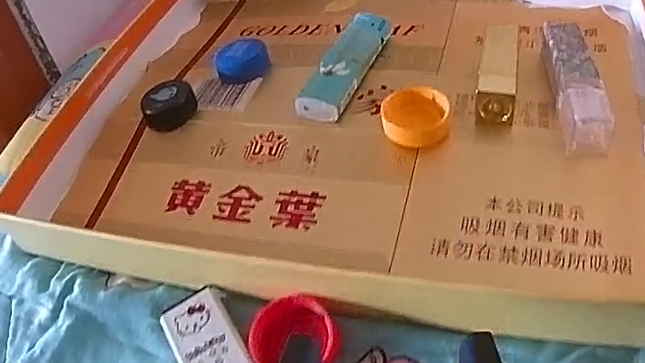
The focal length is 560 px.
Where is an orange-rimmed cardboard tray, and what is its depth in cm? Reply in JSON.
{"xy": [489, 228], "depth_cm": 21.8}
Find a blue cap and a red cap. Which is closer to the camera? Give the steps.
Blue cap: at (241, 59), depth: about 28.5 cm
Red cap: at (291, 315), depth: about 19.3 cm
Comparison: 19.3 < 28.5
Answer: red cap
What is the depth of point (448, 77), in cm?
27.7
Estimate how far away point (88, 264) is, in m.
0.22
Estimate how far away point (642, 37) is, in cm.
27.6
